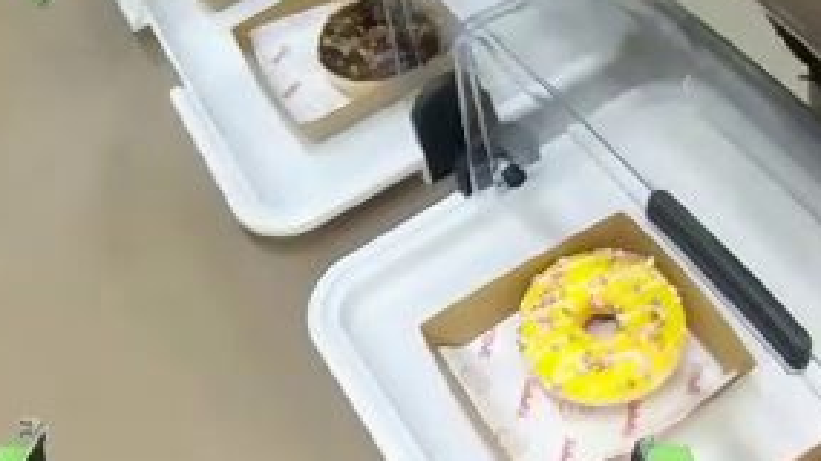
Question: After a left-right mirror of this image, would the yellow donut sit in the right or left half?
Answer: left

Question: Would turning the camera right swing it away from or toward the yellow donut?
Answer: toward

